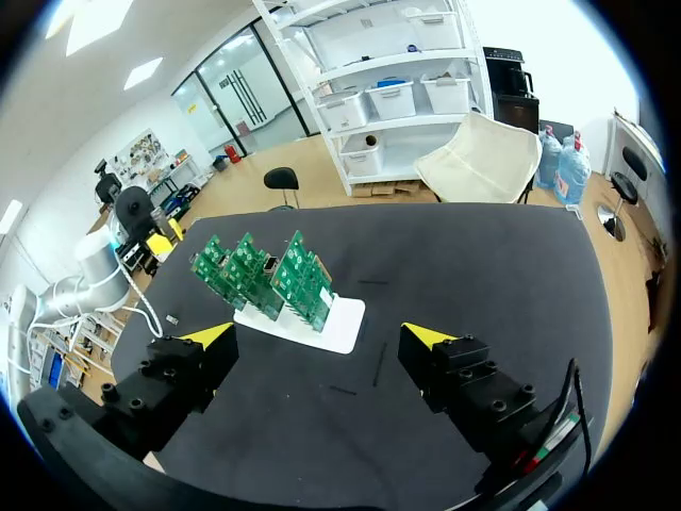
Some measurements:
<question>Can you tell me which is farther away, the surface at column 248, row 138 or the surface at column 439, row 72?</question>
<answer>The surface at column 248, row 138</answer>
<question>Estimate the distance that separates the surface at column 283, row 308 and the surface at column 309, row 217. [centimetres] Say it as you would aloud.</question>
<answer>Twenty-two centimetres</answer>
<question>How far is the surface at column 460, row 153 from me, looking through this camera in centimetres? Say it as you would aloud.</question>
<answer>Ninety-six centimetres</answer>
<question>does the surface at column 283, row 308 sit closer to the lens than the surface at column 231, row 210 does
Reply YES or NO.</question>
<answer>YES</answer>
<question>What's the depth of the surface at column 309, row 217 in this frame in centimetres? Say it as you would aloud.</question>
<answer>Fifty centimetres</answer>
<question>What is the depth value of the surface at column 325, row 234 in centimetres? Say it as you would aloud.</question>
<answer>Forty-four centimetres</answer>
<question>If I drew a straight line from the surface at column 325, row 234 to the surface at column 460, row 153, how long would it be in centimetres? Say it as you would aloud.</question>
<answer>One hundred centimetres</answer>
